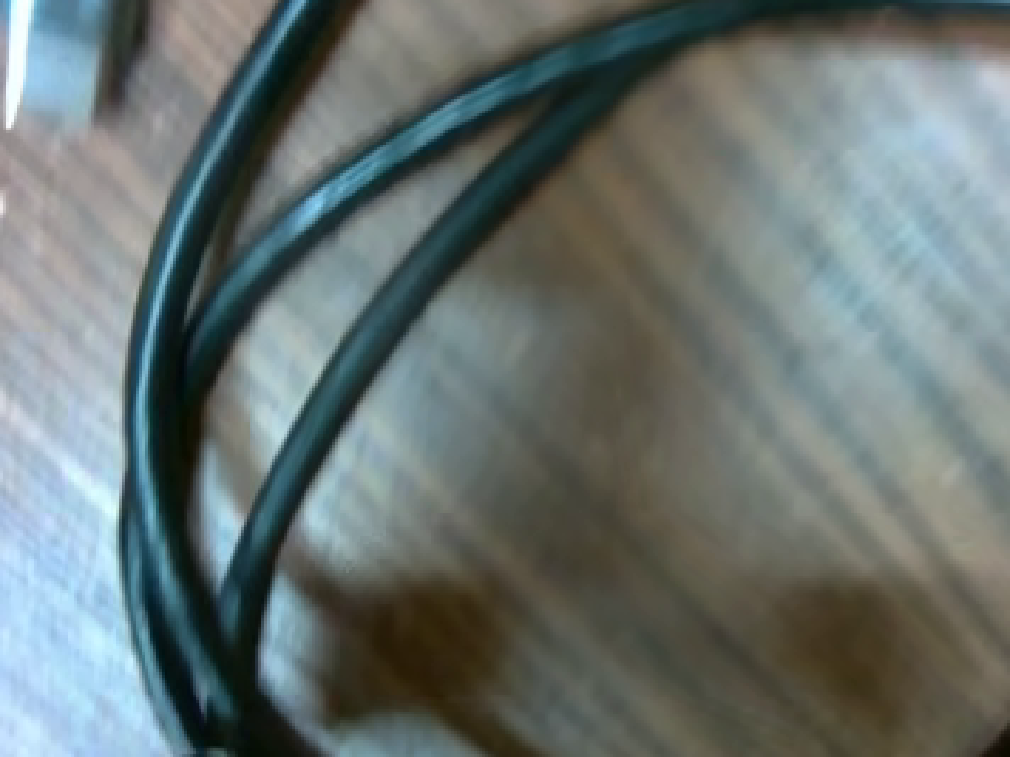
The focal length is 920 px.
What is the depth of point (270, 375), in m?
0.10
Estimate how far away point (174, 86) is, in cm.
9.4
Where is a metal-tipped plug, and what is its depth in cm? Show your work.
Pixel: (66, 9)
Endpoints: (7, 48), (131, 48)
Apparent span = 131 − 7 = 124 px
Real span ≈ 1.3 cm
Depth = focal length × real span / apparent span = 920 × 1.3 / 124 = 9.6 cm
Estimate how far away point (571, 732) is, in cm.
11.1
